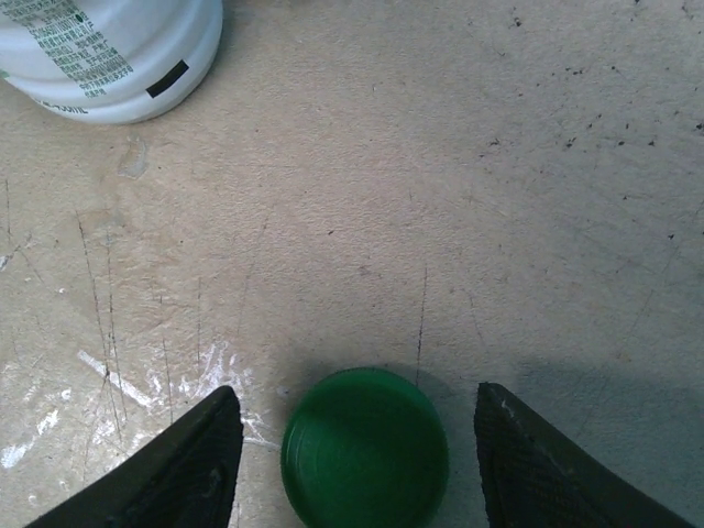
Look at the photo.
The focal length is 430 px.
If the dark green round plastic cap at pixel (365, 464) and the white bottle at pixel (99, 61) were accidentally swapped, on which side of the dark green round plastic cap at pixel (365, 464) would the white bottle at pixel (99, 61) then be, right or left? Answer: Right
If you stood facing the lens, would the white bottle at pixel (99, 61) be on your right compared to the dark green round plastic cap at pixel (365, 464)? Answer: Yes
